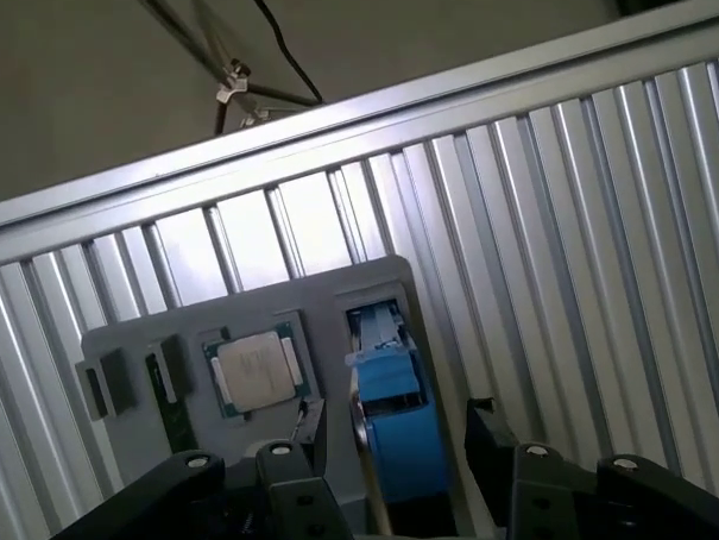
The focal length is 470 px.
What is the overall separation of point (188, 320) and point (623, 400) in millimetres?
279

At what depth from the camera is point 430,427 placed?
0.439 feet

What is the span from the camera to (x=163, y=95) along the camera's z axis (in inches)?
40.57

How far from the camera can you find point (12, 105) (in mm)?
1041

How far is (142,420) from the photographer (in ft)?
0.940

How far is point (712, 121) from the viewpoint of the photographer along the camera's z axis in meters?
0.284

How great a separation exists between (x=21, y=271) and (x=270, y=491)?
0.932 ft

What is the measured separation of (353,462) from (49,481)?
0.647 ft

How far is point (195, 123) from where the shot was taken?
1030 millimetres

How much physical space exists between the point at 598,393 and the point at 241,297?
9.18 inches

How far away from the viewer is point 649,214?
28.8 centimetres

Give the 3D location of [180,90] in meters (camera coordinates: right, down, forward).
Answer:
(-0.398, -0.397, 1.029)

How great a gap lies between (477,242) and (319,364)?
0.123 metres

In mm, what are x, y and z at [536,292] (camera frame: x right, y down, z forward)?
(111, 14, 291)

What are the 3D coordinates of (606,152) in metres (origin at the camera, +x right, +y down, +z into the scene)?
(0.153, -0.072, 0.284)

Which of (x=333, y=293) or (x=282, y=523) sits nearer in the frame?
(x=282, y=523)

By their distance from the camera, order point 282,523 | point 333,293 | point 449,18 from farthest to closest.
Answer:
point 449,18 → point 333,293 → point 282,523

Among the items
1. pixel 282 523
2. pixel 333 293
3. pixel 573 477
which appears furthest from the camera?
pixel 333 293

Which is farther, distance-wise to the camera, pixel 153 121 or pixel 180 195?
pixel 153 121

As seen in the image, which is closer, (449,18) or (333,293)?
(333,293)

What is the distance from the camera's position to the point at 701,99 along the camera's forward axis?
283 millimetres

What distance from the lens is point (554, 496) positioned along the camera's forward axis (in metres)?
0.079

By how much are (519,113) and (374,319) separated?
164 mm
